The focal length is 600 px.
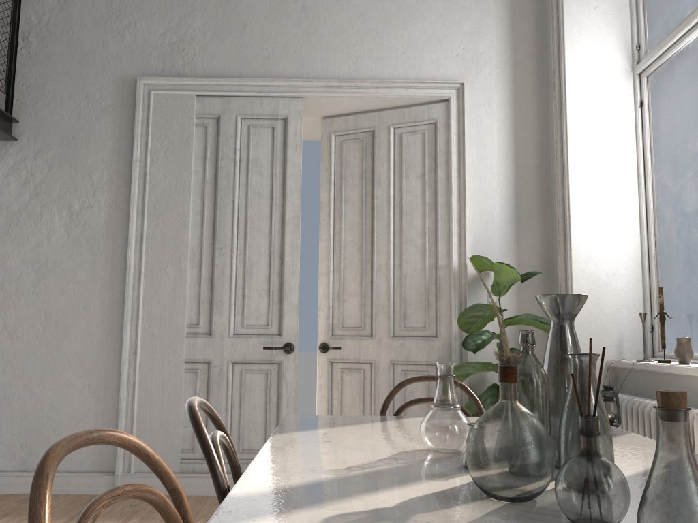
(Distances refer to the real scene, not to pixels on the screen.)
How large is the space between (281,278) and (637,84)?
108 inches

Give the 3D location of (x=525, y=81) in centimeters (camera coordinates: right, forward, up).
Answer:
(130, 446, 137)

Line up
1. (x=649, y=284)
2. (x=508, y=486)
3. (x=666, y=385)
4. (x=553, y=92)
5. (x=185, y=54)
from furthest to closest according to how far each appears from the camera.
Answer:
(x=185, y=54) → (x=553, y=92) → (x=649, y=284) → (x=666, y=385) → (x=508, y=486)

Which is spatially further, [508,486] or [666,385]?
[666,385]

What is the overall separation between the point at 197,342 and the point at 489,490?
344cm

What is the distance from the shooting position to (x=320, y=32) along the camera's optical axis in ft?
14.7

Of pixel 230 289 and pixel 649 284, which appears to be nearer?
pixel 649 284

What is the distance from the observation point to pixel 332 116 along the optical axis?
485 centimetres

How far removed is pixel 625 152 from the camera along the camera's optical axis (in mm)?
4019

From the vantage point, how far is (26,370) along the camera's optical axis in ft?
13.7

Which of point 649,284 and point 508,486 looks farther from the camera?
point 649,284

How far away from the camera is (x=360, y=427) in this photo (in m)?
1.91

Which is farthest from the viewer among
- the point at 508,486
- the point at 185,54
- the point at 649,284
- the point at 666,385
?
the point at 185,54

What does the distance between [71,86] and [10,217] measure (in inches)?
41.3

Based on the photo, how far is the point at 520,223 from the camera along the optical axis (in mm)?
4330

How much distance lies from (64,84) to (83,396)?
7.40 ft

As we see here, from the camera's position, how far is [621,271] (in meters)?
3.93

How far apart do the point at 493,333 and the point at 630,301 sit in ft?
3.04

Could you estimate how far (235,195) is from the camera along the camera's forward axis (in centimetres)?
435

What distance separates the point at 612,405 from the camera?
2893 millimetres

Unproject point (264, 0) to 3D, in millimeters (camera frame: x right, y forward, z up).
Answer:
(-628, 4510, 1989)

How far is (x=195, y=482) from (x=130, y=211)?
192 centimetres

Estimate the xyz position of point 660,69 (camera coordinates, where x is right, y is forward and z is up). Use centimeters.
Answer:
(197, 382, 125)
